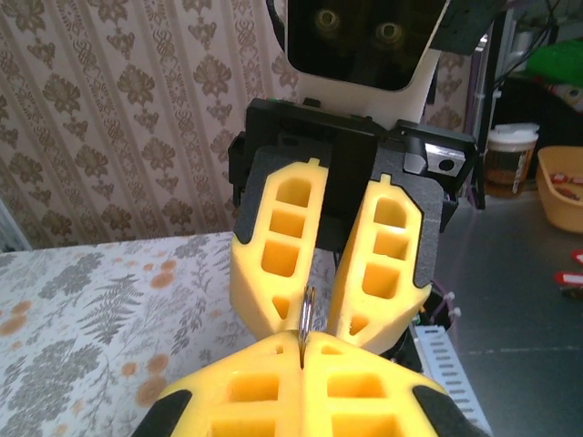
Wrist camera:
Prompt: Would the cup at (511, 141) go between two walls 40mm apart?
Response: Nope.

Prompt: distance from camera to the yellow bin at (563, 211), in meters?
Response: 0.598m.

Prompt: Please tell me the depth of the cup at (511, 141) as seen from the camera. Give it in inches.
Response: 26.4in.

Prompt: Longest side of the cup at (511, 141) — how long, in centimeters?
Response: 14.2cm.

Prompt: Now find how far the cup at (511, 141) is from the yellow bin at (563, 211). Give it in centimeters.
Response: 15.9cm.

